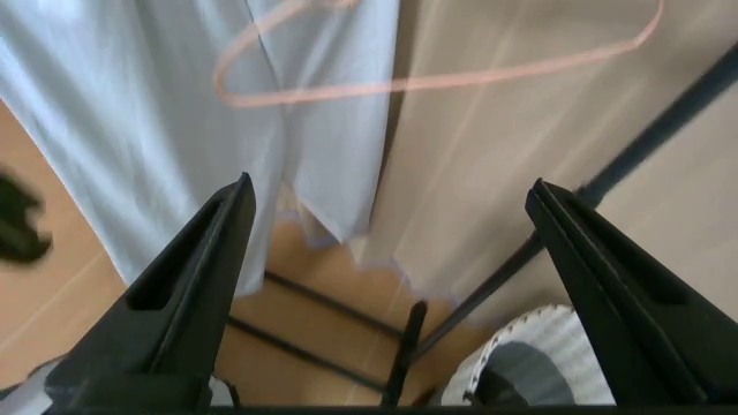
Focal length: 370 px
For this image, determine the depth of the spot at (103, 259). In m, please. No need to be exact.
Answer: Around 1.03 m.
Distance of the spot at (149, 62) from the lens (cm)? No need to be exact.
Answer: Around 38 cm.
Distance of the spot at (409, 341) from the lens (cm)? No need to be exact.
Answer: Around 103 cm.
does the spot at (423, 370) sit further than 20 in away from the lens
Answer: Yes.
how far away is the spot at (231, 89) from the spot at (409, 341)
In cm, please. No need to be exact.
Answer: Around 81 cm.
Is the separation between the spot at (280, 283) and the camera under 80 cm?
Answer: No.
